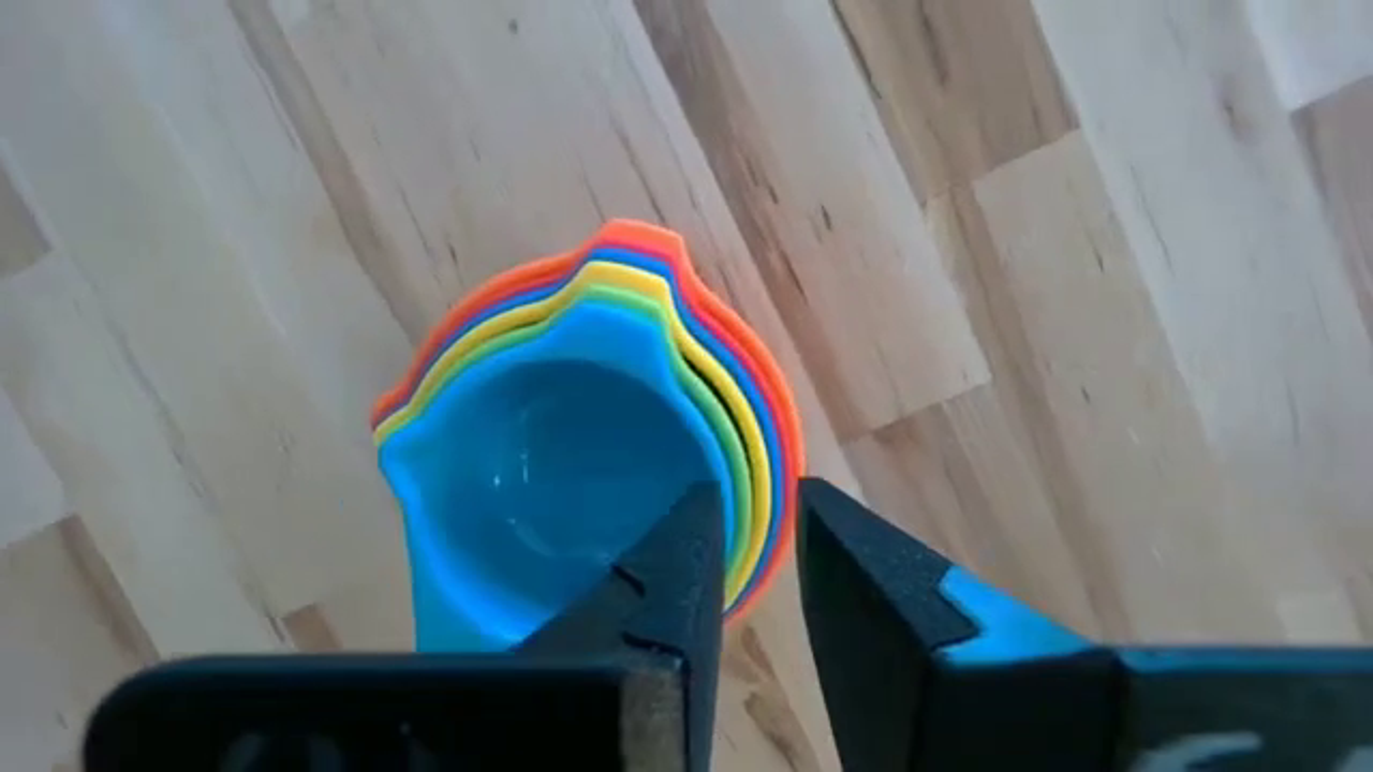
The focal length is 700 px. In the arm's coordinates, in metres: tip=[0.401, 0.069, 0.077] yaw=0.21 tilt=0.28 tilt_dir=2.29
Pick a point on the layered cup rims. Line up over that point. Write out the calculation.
Layered cup rims: pixel (749, 483)
Going straight down, the gripper lands at: (772, 475)
Offset right in the picture ≈ -0.005 m
Offset up in the picture ≈ -0.002 m
Picture right, in the arm's axes = (cos(yaw), sin(yaw)) = (cos(0.21), sin(0.21)) = (0.978, 0.208)
Picture up, in the arm's axes = (-sin(yaw), cos(yaw)) = (-0.208, 0.978)
Move = offset right * picture right + offset up * picture up = -0.005 * (0.978, 0.208) + (-0.002) * (-0.208, 0.978) = (-0.004, -0.003) m
New position = tip + move = (0.401, 0.069) + (-0.004, -0.003) = (0.397, 0.066) m
Length of the move = sqrt((-0.004)^2 + (-0.003)^2) = 0.005 m
Lined up before moving (within 0.02 m)? 0.005 < 0.02, so yes
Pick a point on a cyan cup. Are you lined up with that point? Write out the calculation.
Cyan cup: pixel (537, 494)
Going straight down, the gripper lands at: (772, 475)
Offset right in the picture ≈ -0.048 m
Offset up in the picture ≈ -0.007 m
Picture right, in the arm's axes = (cos(yaw), sin(yaw)) = (cos(0.21), sin(0.21)) = (0.978, 0.208)
Picture up, in the arm's axes = (-sin(yaw), cos(yaw)) = (-0.208, 0.978)
Move = offset right * picture right + offset up * picture up = -0.048 * (0.978, 0.208) + (-0.007) * (-0.208, 0.978) = (-0.045, -0.017) m
New position = tip + move = (0.401, 0.069) + (-0.045, -0.017) = (0.356, 0.052) m
Length of the move = sqrt((-0.045)^2 + (-0.017)^2) = 0.048 m
Lined up (within 0.02 m)? 0.048 >= 0.02, so no
